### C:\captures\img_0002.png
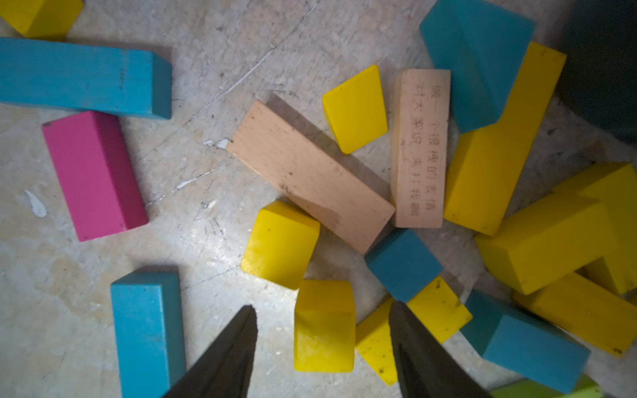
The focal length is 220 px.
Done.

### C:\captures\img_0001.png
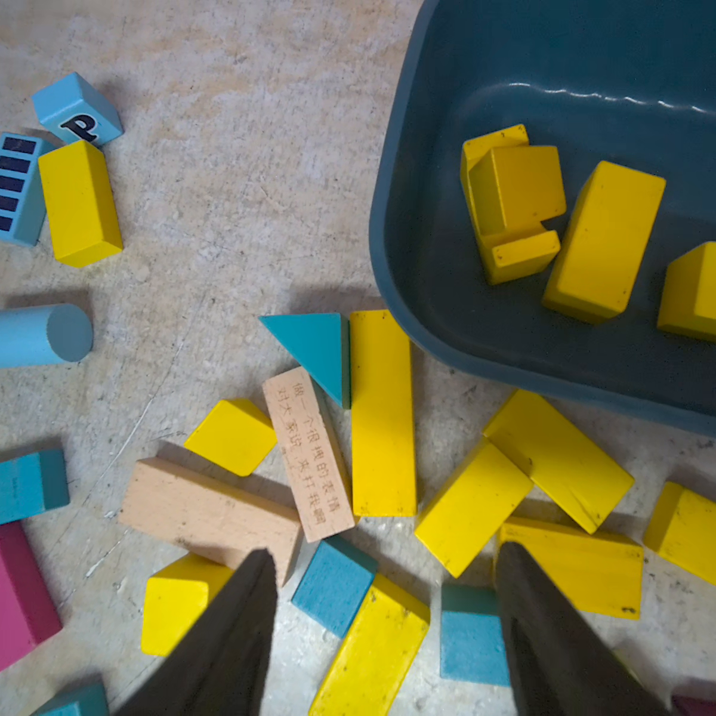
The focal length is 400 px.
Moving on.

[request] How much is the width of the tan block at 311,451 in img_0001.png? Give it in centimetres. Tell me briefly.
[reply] Around 2.6 centimetres, I'd say.
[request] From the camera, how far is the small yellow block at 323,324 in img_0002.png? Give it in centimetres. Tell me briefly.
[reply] 10.8 centimetres or so.
